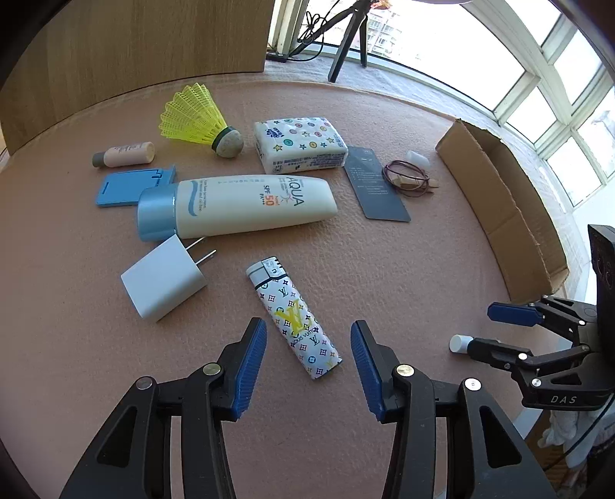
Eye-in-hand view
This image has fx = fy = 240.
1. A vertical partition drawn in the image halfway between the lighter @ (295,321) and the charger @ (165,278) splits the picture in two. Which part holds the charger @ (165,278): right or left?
left
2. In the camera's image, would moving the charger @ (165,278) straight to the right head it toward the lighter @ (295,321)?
yes
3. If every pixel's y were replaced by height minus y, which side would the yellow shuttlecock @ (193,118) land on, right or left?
left
